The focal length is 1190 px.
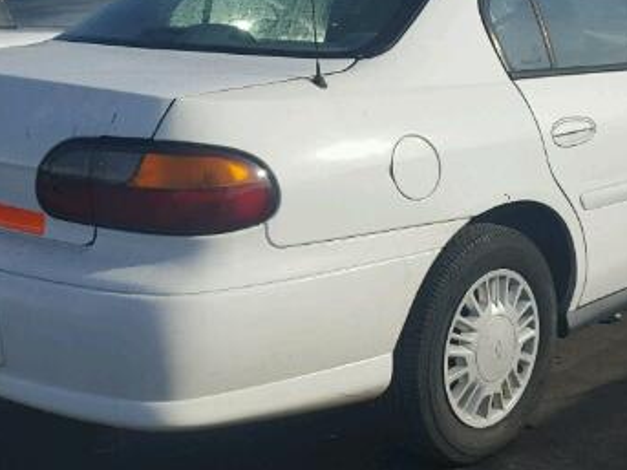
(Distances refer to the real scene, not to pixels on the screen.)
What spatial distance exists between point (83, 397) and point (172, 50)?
115 centimetres

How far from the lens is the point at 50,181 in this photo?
2.85 m

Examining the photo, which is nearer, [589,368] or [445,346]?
[445,346]

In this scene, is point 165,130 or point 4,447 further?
point 4,447

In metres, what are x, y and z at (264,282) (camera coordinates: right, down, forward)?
(-0.11, 0.11, 2.77)

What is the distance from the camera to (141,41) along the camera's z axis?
12.0 feet

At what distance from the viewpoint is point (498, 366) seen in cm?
342

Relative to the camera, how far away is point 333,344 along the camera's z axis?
9.63 feet

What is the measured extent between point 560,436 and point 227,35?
62.7 inches

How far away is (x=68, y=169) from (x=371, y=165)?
2.40ft

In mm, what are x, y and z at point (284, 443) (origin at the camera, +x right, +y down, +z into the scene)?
(-88, 633, 3653)

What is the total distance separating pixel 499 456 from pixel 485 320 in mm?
458

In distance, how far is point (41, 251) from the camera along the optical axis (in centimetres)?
288

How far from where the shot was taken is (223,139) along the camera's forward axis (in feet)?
8.99

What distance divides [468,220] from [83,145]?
1.05 meters

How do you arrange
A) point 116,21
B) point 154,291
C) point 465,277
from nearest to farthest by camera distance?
point 154,291
point 465,277
point 116,21

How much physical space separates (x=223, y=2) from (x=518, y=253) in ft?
4.12

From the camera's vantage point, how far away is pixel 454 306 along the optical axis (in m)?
3.19

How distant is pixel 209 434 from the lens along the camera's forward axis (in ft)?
12.2

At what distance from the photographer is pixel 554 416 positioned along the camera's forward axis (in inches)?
150

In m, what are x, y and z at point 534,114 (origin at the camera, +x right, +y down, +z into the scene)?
(0.64, -0.35, 3.39)

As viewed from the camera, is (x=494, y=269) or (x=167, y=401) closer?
(x=167, y=401)

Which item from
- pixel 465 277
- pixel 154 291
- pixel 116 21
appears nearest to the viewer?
pixel 154 291
